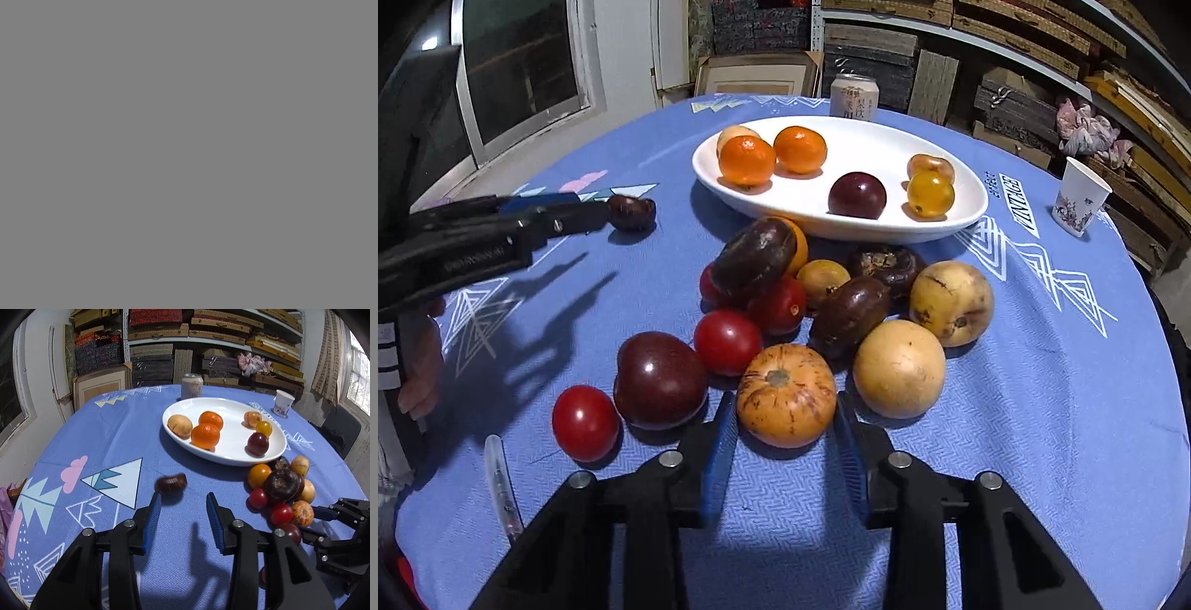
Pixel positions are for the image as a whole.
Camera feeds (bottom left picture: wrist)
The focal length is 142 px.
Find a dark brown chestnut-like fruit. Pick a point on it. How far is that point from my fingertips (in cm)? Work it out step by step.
Where the fingertips would meet: at (182, 499), depth ≈ 13.1 cm
Dark brown chestnut-like fruit: at (171, 483), depth ≈ 15.7 cm
Forward = object depth - fingertip depth = 15.7 - 13.1 = 2.6 cm
Right of the fingertips ≈ -1.3 cm
Down from the fingertips ≈ -1.1 cm
Distance = sqrt(forward^2 + right^2 + down^2) = sqrt(2.6^2 + (-1.3)^2 + (-1.1)^2) = 3.1 cm
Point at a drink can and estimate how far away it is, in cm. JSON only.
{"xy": [191, 387], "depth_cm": 35.8}
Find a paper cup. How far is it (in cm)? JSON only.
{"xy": [283, 406], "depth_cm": 36.8}
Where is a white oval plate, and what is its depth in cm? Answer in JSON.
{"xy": [175, 411], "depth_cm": 30.8}
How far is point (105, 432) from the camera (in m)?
0.288
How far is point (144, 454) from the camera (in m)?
0.235
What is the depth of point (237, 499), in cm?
17.5
